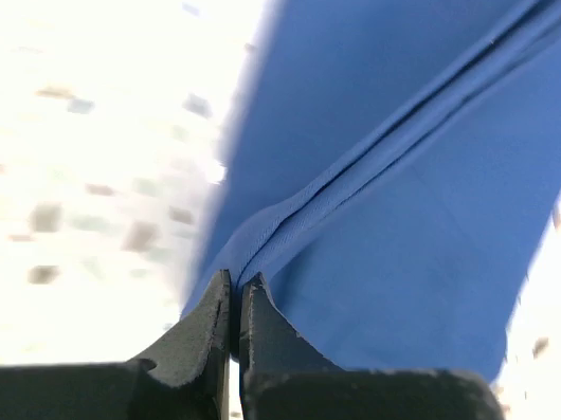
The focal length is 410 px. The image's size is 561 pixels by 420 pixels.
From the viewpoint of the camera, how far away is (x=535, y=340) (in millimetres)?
396

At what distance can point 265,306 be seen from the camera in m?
0.106

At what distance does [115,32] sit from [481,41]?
0.287 meters

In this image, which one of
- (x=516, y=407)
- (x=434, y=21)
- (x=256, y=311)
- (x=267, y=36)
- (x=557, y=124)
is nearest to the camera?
(x=256, y=311)

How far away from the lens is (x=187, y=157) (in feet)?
1.042

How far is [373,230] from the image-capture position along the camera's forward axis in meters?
0.349

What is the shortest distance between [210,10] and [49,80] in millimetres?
131

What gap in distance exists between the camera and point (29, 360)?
0.308 m

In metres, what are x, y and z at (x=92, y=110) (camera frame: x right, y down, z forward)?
(-0.140, -0.074, 0.301)

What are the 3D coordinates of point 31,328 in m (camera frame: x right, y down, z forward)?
(-0.191, 0.091, 0.306)

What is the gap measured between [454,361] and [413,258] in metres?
0.100

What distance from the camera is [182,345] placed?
0.270 ft

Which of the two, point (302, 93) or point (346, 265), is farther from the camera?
point (346, 265)

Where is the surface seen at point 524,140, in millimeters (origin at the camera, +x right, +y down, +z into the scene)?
(215, -62, 369)

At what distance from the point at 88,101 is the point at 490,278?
0.368m

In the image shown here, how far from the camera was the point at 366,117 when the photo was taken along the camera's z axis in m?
0.327

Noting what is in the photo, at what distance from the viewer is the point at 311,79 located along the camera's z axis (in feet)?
1.037

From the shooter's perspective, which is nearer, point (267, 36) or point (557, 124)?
point (267, 36)

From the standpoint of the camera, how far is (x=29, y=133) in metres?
0.294

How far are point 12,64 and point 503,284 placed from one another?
44.1cm

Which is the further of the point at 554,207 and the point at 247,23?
the point at 554,207

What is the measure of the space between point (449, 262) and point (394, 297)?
5.9 cm

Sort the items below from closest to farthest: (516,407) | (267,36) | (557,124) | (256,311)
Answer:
(256,311) < (267,36) < (557,124) < (516,407)
